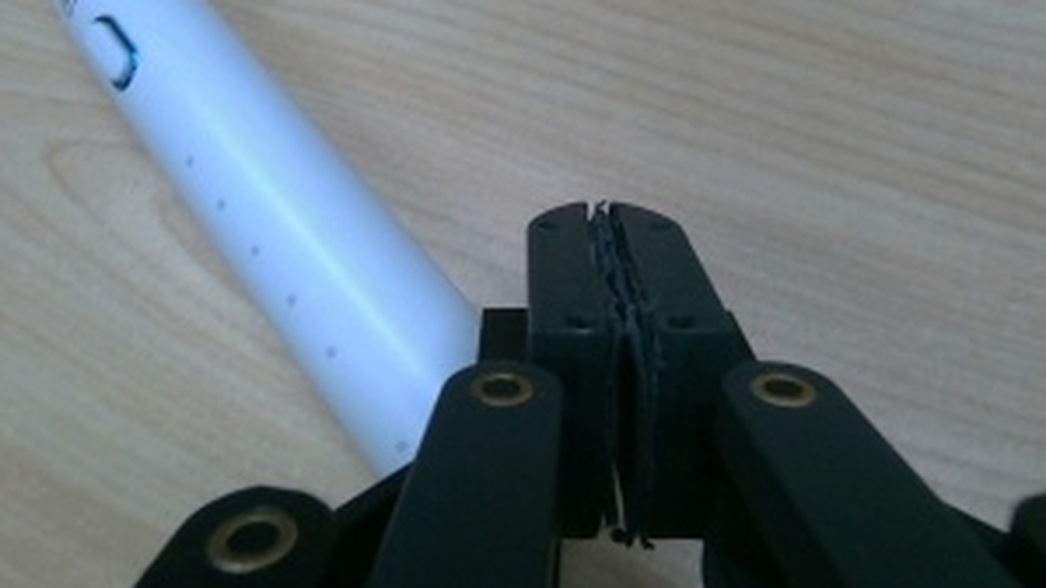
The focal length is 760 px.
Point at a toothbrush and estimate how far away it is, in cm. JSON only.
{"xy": [372, 316], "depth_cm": 9.4}
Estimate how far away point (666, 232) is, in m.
0.09
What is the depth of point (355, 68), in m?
0.15
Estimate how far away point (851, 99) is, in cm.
14.0
